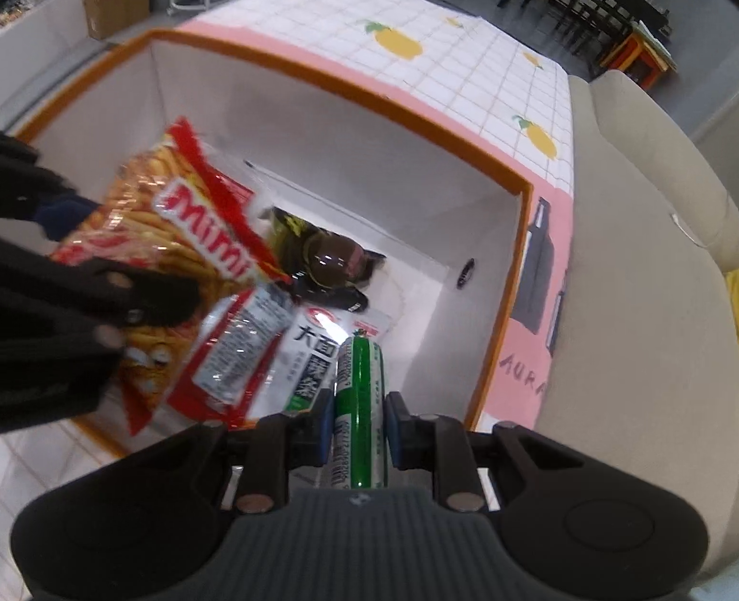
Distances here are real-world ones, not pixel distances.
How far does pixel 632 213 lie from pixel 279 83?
0.517 metres

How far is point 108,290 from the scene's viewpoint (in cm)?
6.7

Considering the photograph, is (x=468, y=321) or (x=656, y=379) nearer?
(x=468, y=321)

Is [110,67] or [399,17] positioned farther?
[399,17]

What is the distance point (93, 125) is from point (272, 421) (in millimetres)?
250

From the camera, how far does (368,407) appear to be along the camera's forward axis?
128 millimetres

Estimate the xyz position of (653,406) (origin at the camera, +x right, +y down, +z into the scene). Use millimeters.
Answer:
(328, 117, 304)

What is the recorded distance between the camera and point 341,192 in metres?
0.256

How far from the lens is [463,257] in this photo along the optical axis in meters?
0.248

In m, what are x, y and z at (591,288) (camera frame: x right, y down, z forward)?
(0.245, -0.016, 0.342)

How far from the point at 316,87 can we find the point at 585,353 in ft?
1.069

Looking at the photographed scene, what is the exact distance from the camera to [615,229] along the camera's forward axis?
0.398 metres

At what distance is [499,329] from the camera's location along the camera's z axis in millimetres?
144

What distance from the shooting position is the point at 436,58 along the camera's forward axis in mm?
427

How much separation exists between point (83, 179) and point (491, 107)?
46.2 centimetres

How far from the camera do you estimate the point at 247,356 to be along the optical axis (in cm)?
19.0

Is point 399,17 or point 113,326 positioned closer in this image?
point 113,326

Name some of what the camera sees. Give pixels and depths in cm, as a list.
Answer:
- slim green snack pack (361, 404): 12.9 cm
- dark packet (333, 265): 22.4 cm
- Mimi bag (185, 217): 10.7 cm
